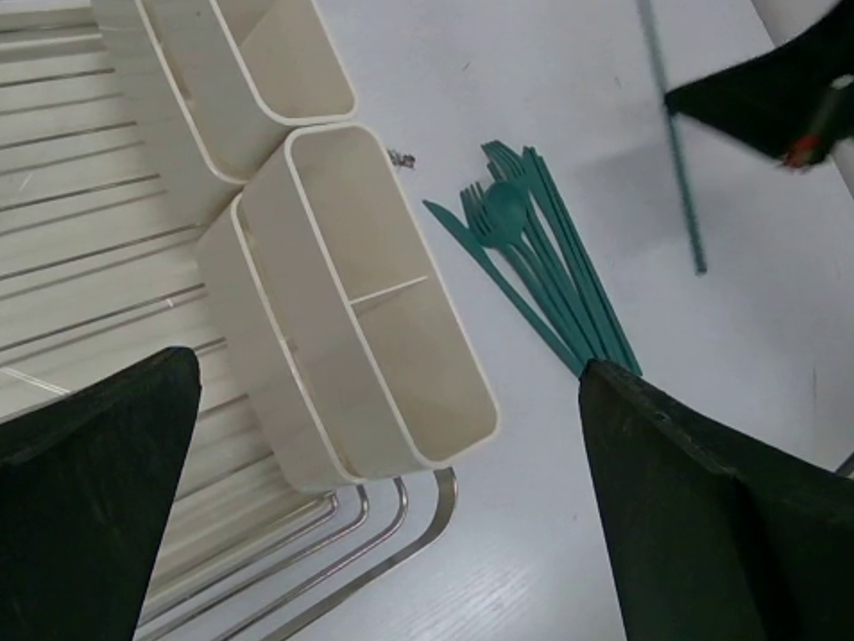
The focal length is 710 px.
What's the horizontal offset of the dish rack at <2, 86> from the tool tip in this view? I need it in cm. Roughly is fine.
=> 21cm to the left
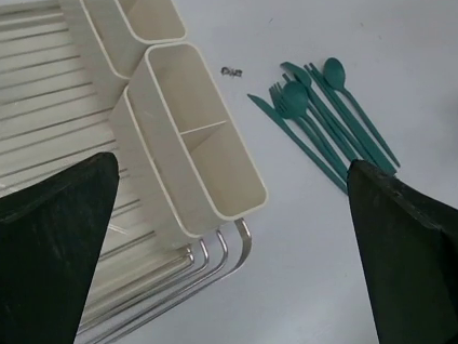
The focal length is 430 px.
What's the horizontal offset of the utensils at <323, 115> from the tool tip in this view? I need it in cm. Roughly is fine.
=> 10cm to the right
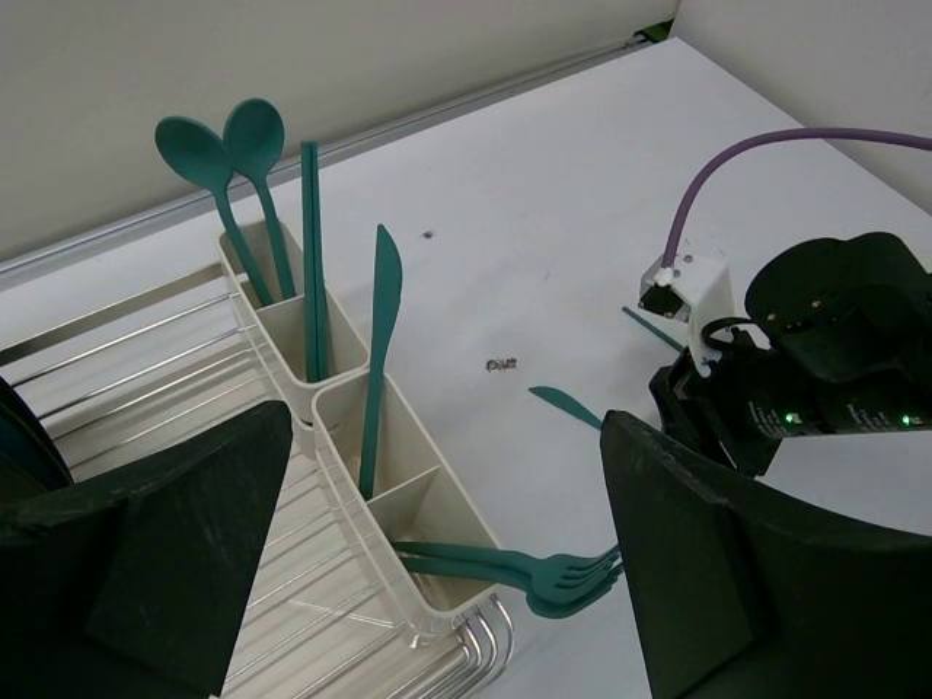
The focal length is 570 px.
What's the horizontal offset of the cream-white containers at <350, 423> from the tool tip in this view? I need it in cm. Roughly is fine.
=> 6cm to the left
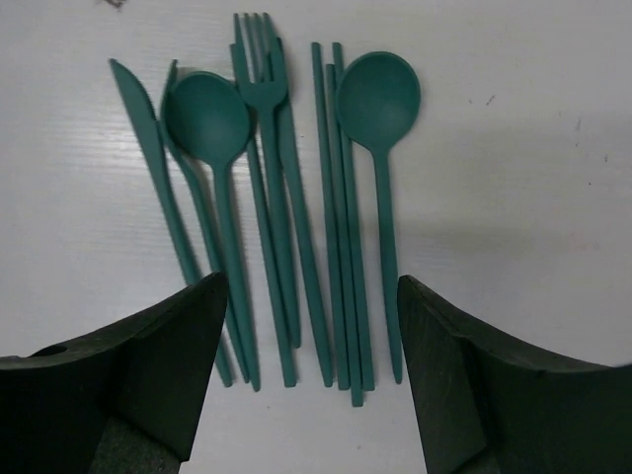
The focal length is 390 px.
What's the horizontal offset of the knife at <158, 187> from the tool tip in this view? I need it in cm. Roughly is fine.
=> 8cm to the left
